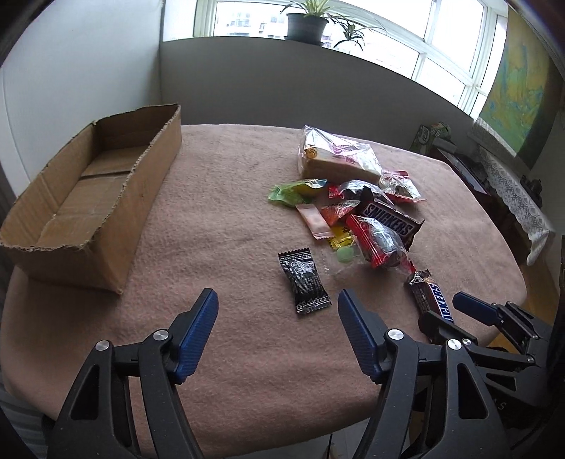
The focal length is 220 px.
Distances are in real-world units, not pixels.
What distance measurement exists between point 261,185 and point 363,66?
2.462ft

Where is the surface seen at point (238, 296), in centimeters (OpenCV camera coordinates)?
(-2.9, 4.6, 15.4)

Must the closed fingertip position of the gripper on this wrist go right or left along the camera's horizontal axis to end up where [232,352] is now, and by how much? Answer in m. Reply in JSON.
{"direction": "left", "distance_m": 0.030}

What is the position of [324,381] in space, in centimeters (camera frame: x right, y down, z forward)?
(3.1, 9.9, 12.0)

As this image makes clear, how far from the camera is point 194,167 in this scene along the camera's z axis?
0.828 feet

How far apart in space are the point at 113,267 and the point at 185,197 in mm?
116

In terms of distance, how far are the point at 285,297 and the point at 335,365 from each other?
0.212 feet

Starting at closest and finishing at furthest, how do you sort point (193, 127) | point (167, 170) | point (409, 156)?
point (167, 170) < point (193, 127) < point (409, 156)

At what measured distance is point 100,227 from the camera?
0.326ft

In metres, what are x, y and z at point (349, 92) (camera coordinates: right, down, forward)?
(0.273, -0.547, 0.677)

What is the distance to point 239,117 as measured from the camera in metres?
0.723

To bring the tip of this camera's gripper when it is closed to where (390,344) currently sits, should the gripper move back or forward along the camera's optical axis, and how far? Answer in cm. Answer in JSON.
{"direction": "back", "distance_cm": 6.3}

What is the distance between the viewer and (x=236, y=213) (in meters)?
0.212

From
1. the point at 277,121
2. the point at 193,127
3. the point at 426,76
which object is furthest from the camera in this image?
the point at 426,76

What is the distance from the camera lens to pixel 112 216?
0.364 ft

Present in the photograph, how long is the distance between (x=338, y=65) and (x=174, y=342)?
2.878 feet

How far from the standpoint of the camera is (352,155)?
0.261 metres

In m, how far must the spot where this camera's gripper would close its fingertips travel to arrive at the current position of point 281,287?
0.034

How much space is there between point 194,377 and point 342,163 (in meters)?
0.261

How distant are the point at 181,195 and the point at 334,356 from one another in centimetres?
21.1

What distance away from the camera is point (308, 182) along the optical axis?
229 mm

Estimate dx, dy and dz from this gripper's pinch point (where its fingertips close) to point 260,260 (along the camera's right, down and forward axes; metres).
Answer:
(-0.015, -0.014, 0.048)

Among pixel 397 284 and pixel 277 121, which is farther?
pixel 277 121

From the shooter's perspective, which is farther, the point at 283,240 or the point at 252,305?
the point at 283,240

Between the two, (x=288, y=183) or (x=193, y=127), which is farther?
(x=193, y=127)

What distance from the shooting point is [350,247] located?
168 mm

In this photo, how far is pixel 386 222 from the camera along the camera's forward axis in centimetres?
20.6
